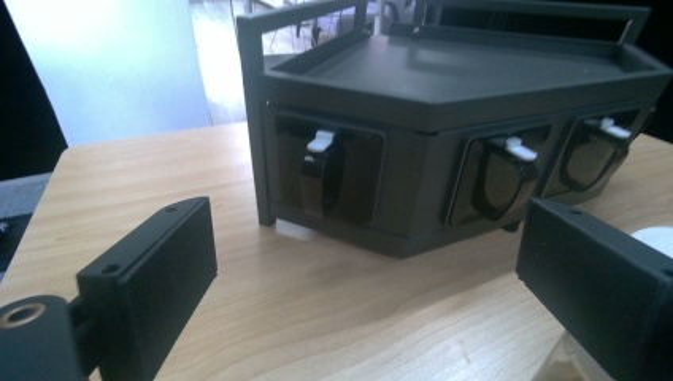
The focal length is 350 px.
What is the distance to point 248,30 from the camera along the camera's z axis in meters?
0.173

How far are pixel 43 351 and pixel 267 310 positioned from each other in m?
0.174

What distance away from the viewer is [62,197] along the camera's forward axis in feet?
1.050

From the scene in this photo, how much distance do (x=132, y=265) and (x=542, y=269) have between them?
94 mm

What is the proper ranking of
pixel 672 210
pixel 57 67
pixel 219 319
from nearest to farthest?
pixel 219 319 → pixel 672 210 → pixel 57 67

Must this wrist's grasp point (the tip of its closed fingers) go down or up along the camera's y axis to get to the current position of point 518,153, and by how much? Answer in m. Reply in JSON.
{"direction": "up", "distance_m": 0.027}

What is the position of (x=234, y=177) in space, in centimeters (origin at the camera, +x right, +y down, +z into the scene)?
(-10.4, -1.5, 35.2)

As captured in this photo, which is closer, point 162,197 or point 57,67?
point 162,197

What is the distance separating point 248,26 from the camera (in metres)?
0.170

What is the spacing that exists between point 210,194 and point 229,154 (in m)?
0.087

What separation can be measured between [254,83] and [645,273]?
190 millimetres

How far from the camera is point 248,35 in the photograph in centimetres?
17.5

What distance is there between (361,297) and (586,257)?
16.3cm

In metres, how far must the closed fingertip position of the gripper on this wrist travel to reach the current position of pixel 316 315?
0.122

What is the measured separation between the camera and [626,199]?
12.87 inches

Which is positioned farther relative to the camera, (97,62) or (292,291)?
(97,62)

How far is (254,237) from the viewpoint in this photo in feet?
0.890

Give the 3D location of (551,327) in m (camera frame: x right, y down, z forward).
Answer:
(0.130, 0.082, 0.207)

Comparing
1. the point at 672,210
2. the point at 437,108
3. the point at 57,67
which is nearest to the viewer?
the point at 437,108

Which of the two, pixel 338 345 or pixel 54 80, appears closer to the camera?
pixel 338 345

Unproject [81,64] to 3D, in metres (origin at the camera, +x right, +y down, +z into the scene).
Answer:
(-1.095, -0.547, 1.473)

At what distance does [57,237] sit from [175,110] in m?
1.673

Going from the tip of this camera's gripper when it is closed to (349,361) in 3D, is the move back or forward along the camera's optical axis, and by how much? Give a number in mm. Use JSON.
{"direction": "forward", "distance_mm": 73}

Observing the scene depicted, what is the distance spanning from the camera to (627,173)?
0.369 m

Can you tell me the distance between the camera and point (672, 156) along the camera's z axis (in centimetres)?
40.7

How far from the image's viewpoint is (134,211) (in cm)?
30.2

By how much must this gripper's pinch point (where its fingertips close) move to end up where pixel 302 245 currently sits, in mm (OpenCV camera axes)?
(-35, 34, 152)
